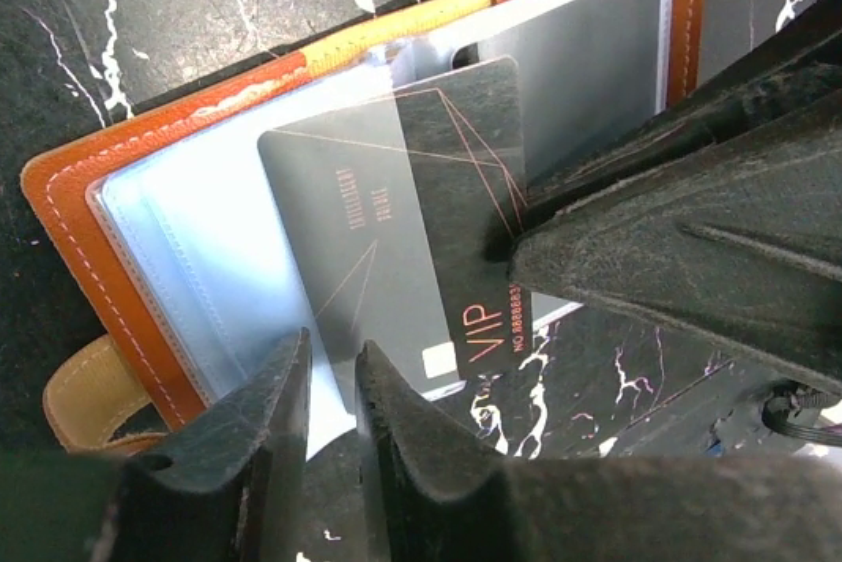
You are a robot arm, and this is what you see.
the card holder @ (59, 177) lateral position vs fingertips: 47 mm left
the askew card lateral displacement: 14 mm right
